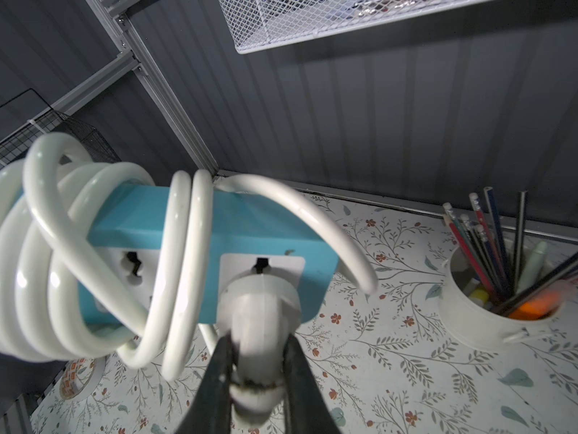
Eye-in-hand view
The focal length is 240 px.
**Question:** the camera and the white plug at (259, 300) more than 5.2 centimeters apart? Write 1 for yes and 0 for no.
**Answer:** 1

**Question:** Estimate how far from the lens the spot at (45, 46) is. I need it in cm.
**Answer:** 43.6 centimeters

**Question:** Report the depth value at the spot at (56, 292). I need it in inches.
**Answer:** 2.6 inches

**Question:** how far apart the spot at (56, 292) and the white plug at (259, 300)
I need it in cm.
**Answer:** 6.3 centimeters

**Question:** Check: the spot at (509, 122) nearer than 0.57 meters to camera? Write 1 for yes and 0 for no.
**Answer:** 1

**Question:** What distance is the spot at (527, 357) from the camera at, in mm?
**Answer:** 339 millimeters

